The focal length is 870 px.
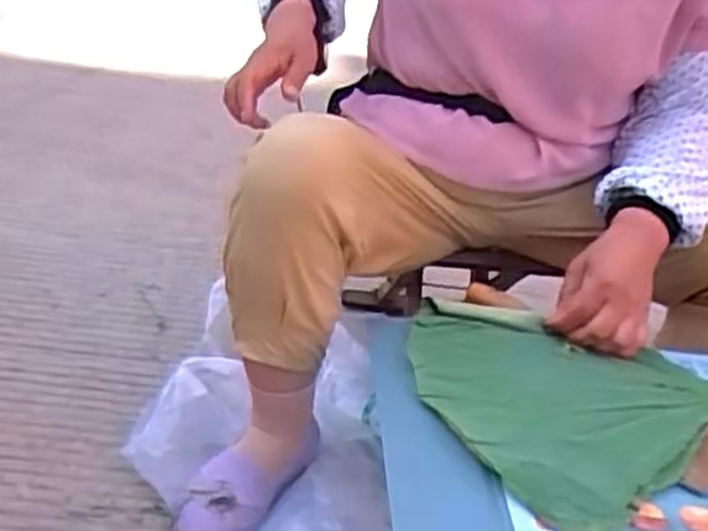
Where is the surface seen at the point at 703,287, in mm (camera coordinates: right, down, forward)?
(401, 24, 1055)

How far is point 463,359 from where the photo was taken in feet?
2.958

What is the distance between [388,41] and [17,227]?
2.416ft

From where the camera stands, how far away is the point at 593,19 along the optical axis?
999 mm

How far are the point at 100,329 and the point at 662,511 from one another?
81.5cm

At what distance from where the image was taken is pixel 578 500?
75.2 centimetres

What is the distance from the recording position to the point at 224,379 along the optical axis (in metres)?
1.172

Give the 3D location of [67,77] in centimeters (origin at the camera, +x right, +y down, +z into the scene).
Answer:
(-64.5, -42.4, 189.4)

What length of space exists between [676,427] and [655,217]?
23.3cm

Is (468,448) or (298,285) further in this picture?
(298,285)

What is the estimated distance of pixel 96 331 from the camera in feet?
4.132

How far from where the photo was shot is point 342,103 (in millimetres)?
1154

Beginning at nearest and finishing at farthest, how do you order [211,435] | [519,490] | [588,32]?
[519,490], [588,32], [211,435]

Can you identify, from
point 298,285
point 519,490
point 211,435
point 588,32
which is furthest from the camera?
point 211,435

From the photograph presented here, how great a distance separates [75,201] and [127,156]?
0.169 meters

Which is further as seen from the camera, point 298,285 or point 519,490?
point 298,285

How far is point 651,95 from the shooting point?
1.065 metres

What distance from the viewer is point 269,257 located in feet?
2.916

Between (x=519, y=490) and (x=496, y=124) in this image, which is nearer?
(x=519, y=490)

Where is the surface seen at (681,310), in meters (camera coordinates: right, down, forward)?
(0.391, 0.053, 1.098)

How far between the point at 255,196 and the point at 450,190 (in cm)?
30.3

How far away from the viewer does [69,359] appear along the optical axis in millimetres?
1199

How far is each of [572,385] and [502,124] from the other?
1.116ft
